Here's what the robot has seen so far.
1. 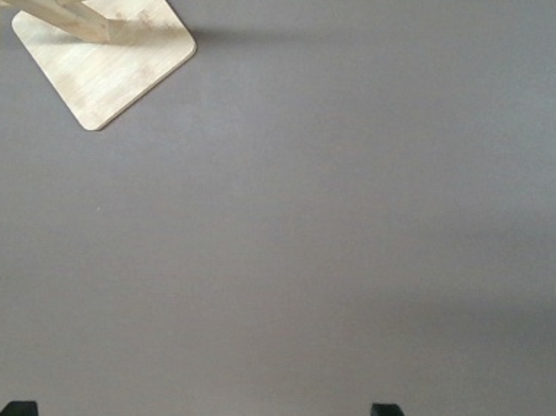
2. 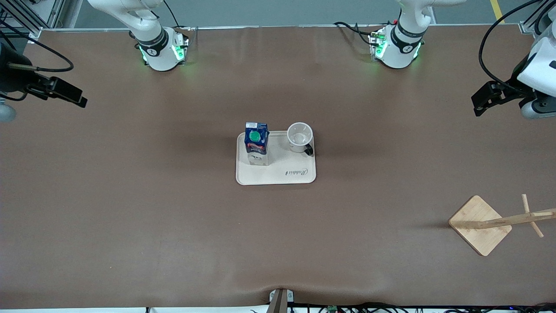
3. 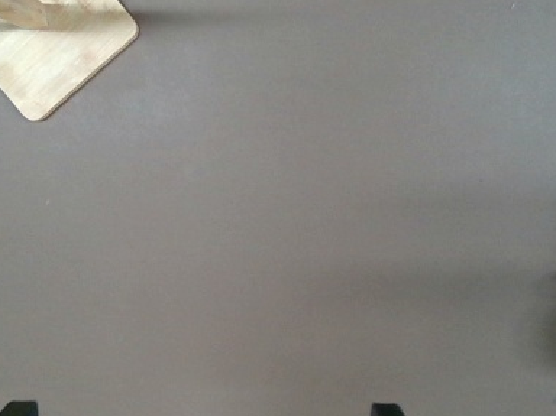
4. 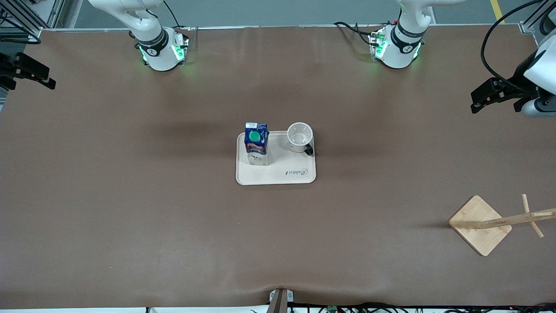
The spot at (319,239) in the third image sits 0.631 meters from the camera.
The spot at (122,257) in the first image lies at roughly 0.648 meters from the camera.
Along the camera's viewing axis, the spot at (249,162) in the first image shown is 0.627 meters out.
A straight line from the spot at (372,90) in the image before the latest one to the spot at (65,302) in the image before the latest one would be 0.422 meters long.
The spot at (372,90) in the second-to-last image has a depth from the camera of 0.612 meters.
